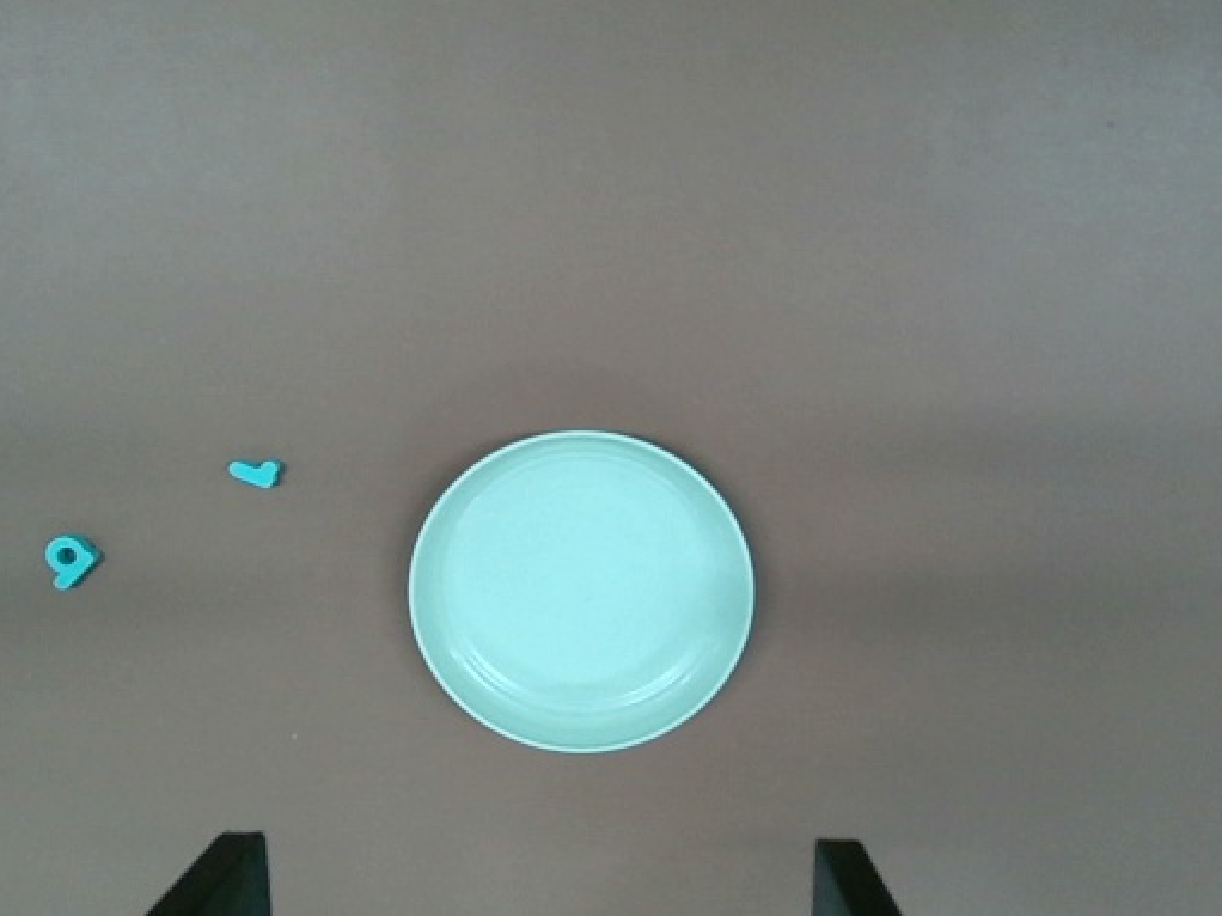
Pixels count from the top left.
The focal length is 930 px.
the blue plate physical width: 197 millimeters
